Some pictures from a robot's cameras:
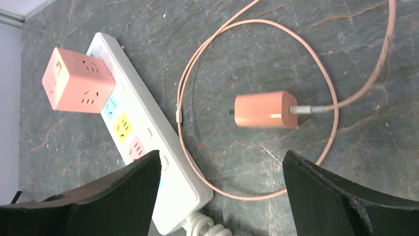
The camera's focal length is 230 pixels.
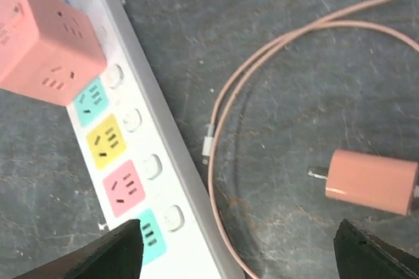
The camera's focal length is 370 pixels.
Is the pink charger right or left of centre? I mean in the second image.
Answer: left
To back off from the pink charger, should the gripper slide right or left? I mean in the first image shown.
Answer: right
